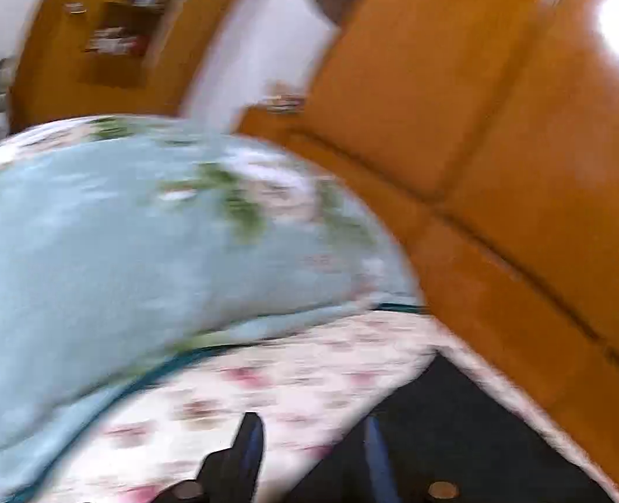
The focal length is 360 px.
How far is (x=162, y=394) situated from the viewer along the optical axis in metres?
0.207

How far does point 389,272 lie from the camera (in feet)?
1.802

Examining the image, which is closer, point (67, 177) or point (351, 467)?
point (351, 467)

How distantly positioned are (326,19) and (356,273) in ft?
5.304

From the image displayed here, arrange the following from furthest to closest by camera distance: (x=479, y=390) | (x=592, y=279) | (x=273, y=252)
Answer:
(x=592, y=279) → (x=479, y=390) → (x=273, y=252)

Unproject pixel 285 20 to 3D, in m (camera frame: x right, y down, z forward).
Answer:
(-0.127, -1.248, 1.621)

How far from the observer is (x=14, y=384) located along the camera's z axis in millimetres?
151

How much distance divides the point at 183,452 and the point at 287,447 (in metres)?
0.069

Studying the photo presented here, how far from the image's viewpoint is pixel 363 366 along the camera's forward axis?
33.2cm

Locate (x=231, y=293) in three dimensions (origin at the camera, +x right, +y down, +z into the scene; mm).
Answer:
(-68, 35, 304)

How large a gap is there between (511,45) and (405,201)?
15.26 inches

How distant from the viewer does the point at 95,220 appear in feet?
0.776

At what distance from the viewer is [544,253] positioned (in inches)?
19.63

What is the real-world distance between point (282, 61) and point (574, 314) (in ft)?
5.600

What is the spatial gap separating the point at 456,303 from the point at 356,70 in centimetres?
52.5

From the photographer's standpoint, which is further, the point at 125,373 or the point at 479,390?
the point at 479,390

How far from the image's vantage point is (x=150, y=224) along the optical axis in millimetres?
266

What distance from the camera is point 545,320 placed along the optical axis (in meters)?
0.491

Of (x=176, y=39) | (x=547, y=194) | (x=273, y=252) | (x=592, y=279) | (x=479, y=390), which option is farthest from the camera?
(x=176, y=39)

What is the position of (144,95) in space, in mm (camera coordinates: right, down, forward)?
(-929, -942, 1781)

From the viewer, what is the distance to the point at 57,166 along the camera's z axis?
23.7cm

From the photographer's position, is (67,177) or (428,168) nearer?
(67,177)

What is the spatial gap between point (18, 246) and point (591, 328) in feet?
2.343
